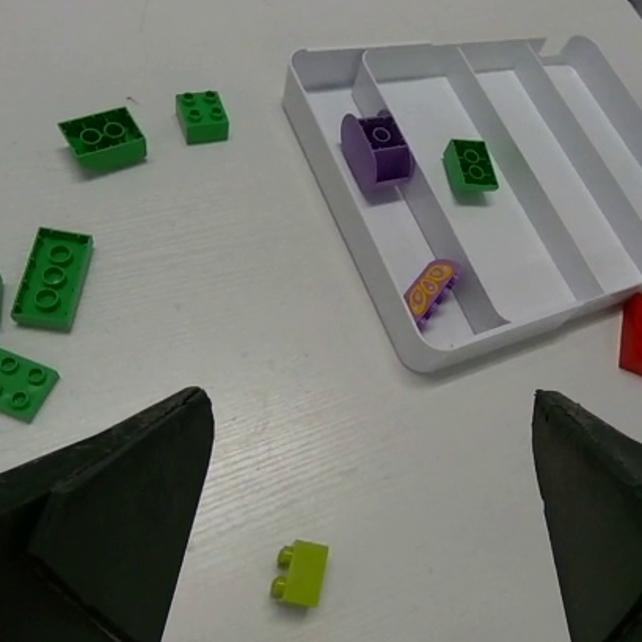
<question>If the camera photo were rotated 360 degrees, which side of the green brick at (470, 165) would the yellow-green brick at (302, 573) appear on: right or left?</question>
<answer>left</answer>
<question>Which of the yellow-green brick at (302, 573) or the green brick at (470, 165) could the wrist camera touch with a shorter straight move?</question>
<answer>the yellow-green brick</answer>
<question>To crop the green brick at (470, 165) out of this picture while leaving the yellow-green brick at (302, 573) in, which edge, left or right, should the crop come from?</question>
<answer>right</answer>
